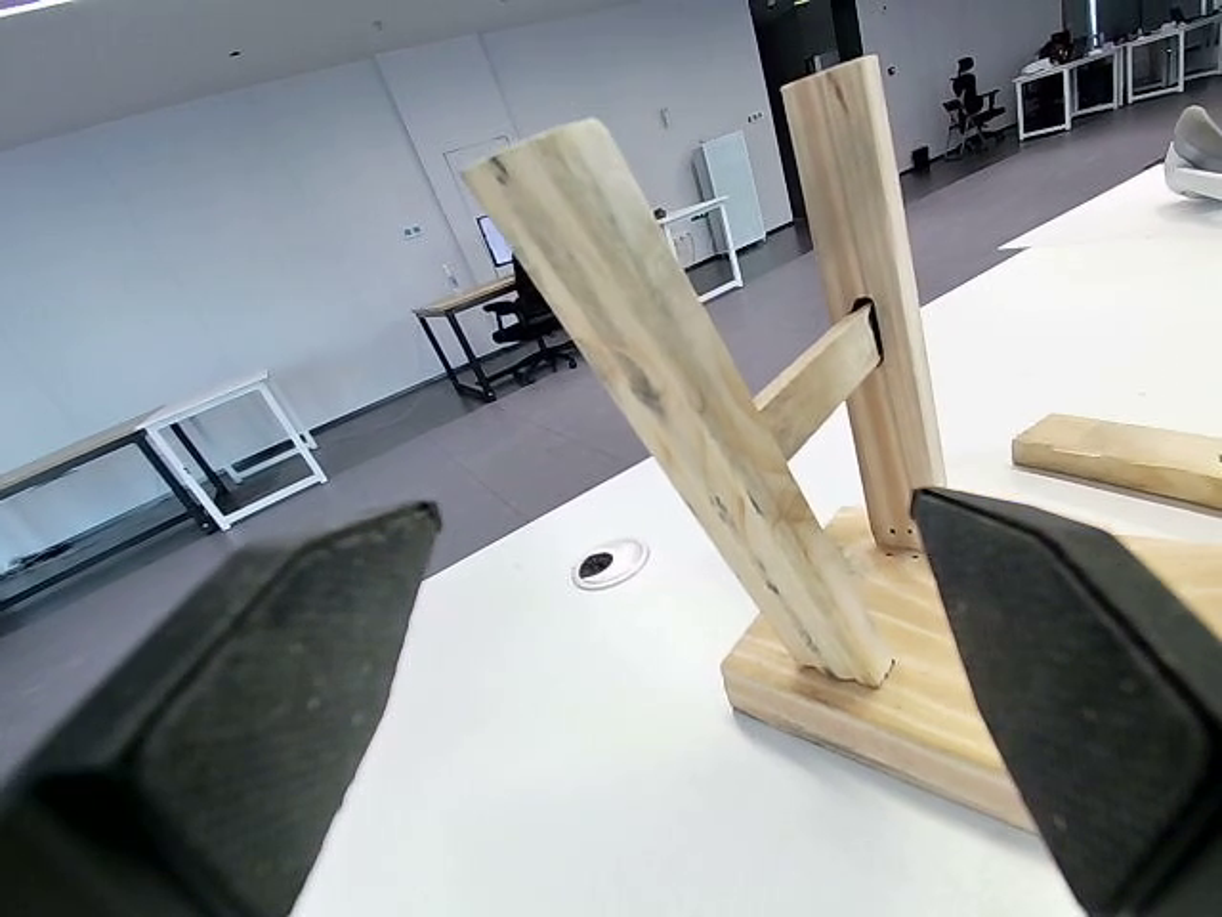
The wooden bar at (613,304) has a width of 35 millimetres.
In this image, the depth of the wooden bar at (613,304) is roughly 158 millimetres.
